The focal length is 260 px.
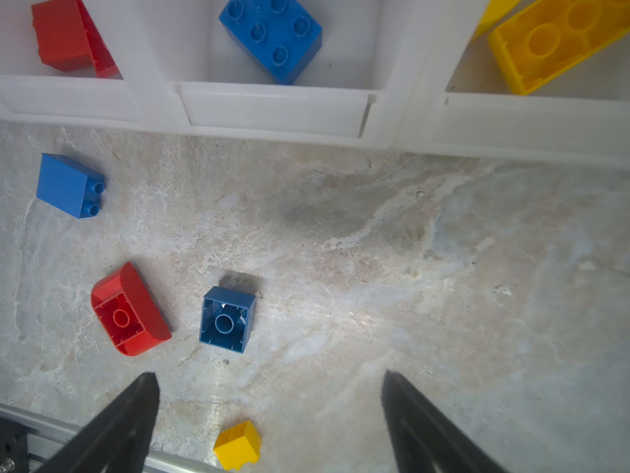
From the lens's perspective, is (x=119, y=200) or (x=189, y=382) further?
(x=189, y=382)

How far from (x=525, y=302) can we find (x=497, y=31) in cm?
14.1

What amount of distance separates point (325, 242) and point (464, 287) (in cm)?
9.1

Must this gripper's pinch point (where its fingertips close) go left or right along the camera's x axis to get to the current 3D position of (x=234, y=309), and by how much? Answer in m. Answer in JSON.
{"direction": "left", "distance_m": 0.043}

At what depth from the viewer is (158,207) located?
180mm

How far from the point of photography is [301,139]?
0.464ft

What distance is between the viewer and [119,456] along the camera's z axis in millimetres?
67

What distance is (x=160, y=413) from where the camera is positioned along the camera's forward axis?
210mm

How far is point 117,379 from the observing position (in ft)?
0.68

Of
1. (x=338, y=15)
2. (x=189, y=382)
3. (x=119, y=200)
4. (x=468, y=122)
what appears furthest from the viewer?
(x=189, y=382)

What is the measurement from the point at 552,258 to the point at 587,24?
10.9cm

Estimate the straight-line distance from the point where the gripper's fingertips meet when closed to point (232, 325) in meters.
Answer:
0.09

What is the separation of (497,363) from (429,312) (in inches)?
2.04

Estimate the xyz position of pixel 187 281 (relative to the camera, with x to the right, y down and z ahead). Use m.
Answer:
(-0.097, 0.032, 0.189)

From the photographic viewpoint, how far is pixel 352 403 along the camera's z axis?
0.656 ft

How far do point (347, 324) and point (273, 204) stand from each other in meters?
0.09

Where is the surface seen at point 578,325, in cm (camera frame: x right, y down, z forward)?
(15.5, 5.0, 18.5)

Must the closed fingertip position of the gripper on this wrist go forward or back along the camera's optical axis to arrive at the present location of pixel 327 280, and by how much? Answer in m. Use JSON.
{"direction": "forward", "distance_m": 0.091}

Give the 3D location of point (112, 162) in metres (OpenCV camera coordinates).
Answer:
(-0.149, -0.051, 0.175)

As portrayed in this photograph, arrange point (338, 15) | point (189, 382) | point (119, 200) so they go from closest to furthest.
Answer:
point (338, 15), point (119, 200), point (189, 382)

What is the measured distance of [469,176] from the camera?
6.76 inches

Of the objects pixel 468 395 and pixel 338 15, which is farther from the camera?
pixel 468 395

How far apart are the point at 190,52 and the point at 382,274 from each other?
0.17m

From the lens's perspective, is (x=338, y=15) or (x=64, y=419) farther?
(x=64, y=419)

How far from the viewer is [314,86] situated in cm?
16.3

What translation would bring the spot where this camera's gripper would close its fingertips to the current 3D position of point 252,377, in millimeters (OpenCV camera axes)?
(-35, 51, 106)

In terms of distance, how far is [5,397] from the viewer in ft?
0.70
